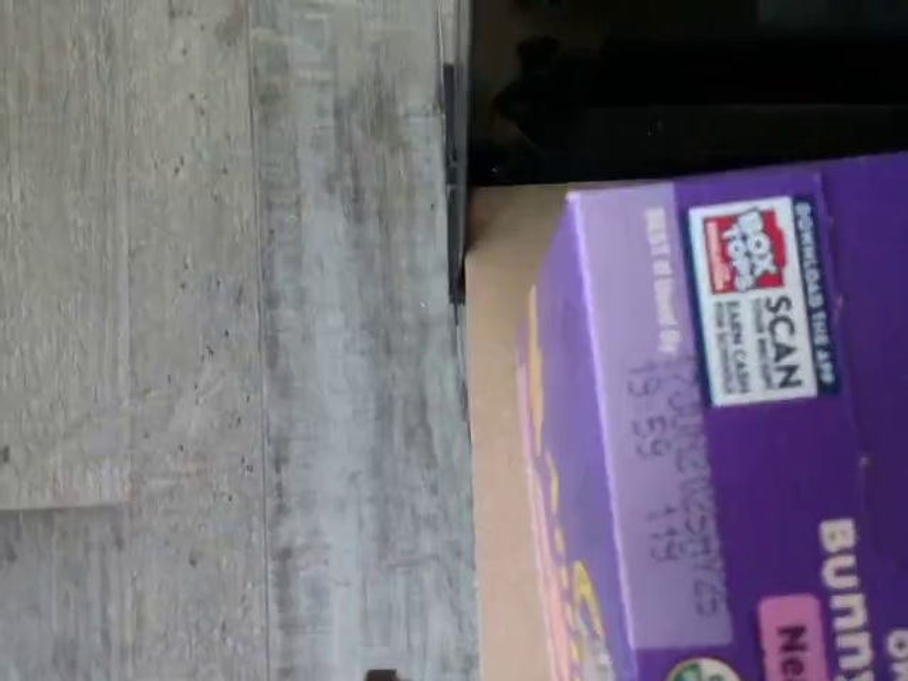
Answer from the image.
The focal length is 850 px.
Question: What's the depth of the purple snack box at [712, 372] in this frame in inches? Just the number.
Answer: 4.1

